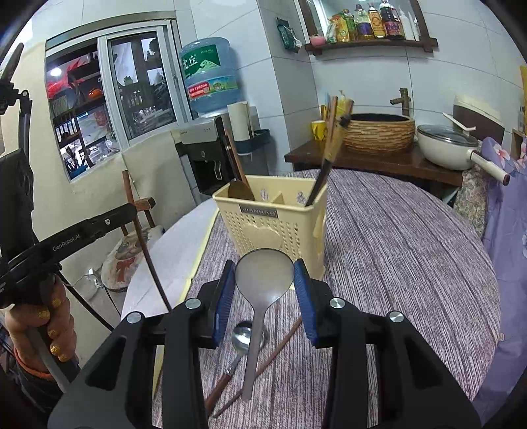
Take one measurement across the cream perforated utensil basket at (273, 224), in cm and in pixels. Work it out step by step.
Real size ≈ 13.9 cm
Edge pixels: (225, 224), (325, 229)
Apparent size = sqrt((325 - 225)^2 + (229 - 224)^2) = 100 px
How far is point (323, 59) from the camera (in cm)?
90.1
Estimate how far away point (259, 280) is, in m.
0.11
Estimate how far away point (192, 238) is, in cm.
46.5
